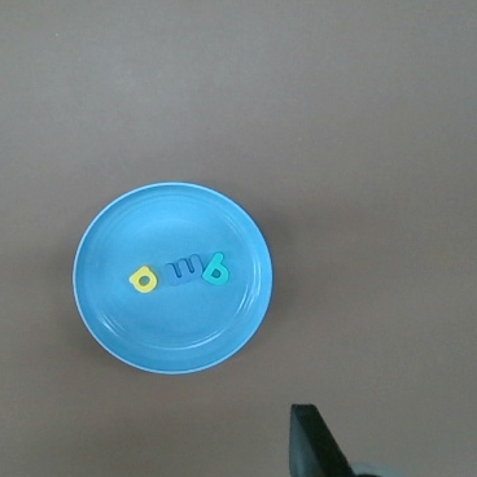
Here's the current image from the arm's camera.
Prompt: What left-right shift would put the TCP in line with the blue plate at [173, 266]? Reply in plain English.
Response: That's 0.3 inches right.

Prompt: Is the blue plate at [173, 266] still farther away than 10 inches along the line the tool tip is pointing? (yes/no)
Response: yes

